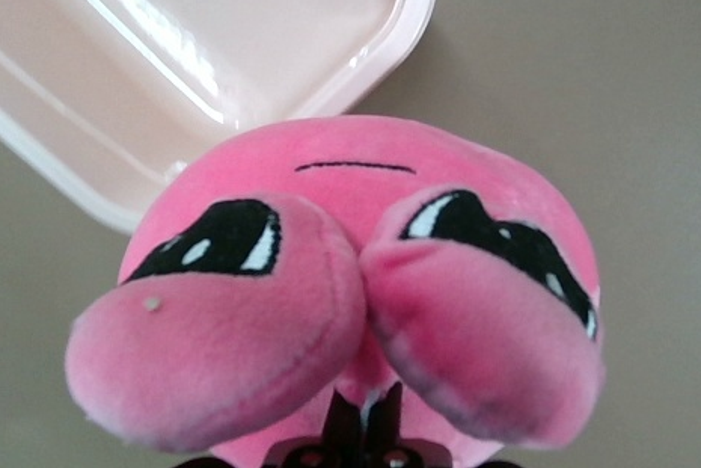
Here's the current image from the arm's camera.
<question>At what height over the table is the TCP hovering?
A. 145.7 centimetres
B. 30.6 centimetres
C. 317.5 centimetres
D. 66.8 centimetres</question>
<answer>B. 30.6 centimetres</answer>
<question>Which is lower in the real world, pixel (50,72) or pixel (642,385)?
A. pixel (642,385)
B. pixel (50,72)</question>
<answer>A. pixel (642,385)</answer>
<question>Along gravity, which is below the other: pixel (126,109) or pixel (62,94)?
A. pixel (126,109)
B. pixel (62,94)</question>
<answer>A. pixel (126,109)</answer>
